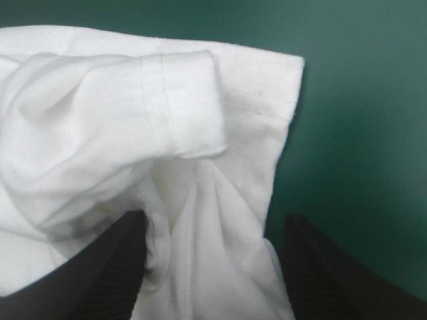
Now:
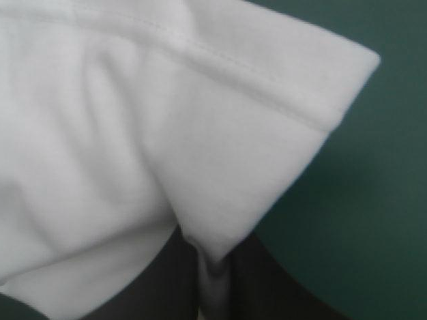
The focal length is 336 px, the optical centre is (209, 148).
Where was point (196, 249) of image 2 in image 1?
on the gripper
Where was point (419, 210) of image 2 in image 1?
out of view
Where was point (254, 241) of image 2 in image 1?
on the gripper
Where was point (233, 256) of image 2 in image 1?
on the gripper
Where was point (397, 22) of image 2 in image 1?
out of view
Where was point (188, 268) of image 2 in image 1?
on the gripper
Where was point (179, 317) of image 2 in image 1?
on the gripper
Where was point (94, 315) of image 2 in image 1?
on the gripper
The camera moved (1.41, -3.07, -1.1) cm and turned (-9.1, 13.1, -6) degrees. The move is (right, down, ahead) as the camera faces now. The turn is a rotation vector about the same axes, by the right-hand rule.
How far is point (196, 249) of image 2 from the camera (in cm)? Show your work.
Same point in image 1: it moves with the camera, so can't triangulate
Estimated depth ~ 9.3 cm
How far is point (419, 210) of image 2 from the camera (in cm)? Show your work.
Same point in image 1: out of view, so can't triangulate
Estimated depth ~ 13.9 cm
